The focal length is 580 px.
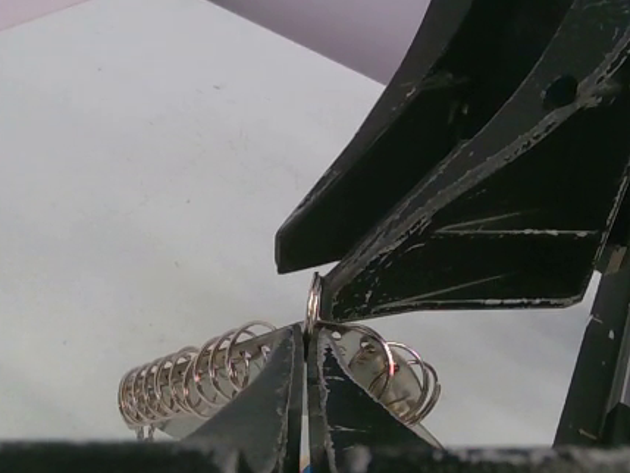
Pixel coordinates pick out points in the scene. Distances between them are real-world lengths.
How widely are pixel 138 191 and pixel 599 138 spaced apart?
438 millimetres

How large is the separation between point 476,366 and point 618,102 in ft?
1.141

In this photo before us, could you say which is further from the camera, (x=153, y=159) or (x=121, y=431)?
(x=153, y=159)

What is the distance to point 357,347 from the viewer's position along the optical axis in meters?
0.163

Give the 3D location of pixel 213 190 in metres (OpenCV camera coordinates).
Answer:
(-0.096, -0.043, 0.546)

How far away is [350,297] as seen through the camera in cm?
15.5

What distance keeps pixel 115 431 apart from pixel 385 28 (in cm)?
64.9

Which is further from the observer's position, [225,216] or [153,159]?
[153,159]

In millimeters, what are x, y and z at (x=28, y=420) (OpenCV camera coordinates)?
(-182, 117, 354)

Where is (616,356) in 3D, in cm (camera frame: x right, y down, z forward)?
(27.7, 11.1, 52.1)

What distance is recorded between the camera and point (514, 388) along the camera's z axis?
1.490 feet

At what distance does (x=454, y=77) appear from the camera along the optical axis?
0.597 ft

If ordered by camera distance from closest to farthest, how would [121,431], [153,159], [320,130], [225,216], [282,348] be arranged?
[282,348] < [121,431] < [225,216] < [153,159] < [320,130]

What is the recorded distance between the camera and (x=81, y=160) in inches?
21.12

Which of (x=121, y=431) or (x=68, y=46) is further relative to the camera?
(x=68, y=46)

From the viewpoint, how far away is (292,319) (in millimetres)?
455

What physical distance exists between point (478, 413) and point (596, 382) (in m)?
0.137

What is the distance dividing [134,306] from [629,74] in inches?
14.65

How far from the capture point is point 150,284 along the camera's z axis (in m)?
0.451

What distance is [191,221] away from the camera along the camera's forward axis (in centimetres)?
51.1

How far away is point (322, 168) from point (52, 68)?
31.6cm

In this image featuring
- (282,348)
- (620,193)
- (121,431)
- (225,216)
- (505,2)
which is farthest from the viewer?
(225,216)

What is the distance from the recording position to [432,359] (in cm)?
45.7
